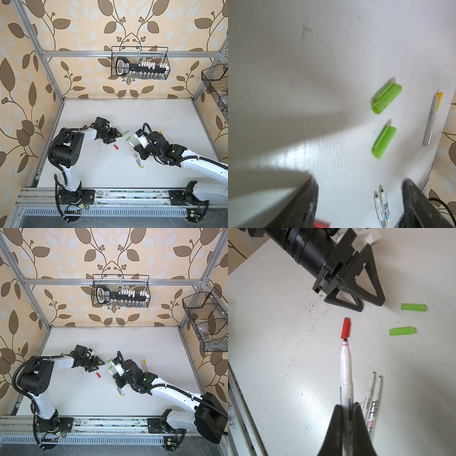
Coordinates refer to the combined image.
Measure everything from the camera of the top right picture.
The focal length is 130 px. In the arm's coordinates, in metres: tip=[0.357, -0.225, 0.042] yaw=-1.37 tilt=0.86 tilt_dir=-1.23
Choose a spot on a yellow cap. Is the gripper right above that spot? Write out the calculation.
Yellow cap: pixel (439, 101)
Going straight down, the gripper lands at: (338, 168)
Error right in the picture ≈ 0.297 m
Error up in the picture ≈ -0.002 m
Picture right, in the arm's axes = (cos(yaw), sin(yaw)) = (cos(-1.37), sin(-1.37)) = (0.199, -0.980)
Picture up, in the arm's axes = (-sin(yaw), cos(yaw)) = (0.980, 0.199)
Move = error right × picture right + error up × picture up = 0.297 × (0.199, -0.980) + (-0.002) × (0.980, 0.199) = (0.057, -0.291) m
New position = tip + move = (0.357, -0.225) + (0.057, -0.291) = (0.414, -0.516) m
Distance to move = √(0.057² + (-0.291)²) = 0.297 m
Lined up (within 0.02 m)? 0.297 ≥ 0.02, so no
